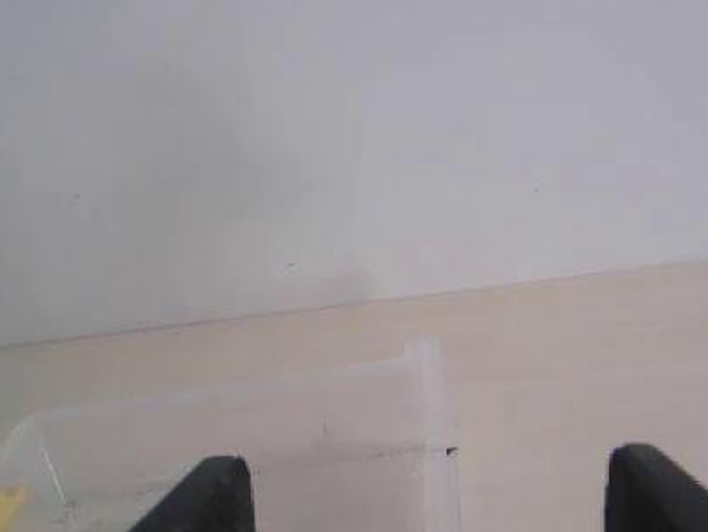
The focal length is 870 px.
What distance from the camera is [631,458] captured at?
0.105 m

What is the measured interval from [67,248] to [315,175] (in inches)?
8.31

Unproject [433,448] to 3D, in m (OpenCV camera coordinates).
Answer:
(0.046, 0.106, 0.502)

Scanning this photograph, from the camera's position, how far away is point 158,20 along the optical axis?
62.1 centimetres

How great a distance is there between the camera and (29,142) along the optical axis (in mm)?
674

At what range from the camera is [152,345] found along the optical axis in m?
0.703

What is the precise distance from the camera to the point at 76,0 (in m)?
0.620

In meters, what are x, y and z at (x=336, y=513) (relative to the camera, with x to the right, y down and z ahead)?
(-0.009, 0.132, 0.466)

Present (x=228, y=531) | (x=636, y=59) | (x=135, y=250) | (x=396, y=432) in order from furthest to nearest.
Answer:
(x=135, y=250) → (x=636, y=59) → (x=396, y=432) → (x=228, y=531)

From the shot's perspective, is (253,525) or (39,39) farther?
(39,39)

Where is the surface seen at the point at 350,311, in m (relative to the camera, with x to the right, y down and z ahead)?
(-0.003, 0.037, 0.704)

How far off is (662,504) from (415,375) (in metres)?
0.396

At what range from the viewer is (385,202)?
2.213 feet

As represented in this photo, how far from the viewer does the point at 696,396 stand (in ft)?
1.676

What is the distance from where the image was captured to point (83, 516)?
50.4cm

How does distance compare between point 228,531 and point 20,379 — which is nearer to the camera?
point 228,531

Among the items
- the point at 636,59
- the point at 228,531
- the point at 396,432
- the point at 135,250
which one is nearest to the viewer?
the point at 228,531

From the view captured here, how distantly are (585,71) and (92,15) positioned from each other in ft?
1.139

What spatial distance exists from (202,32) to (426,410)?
313mm

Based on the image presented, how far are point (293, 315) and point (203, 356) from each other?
0.082 m

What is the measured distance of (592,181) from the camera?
652 millimetres

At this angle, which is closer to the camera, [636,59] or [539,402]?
[539,402]

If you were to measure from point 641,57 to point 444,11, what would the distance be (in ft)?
0.471
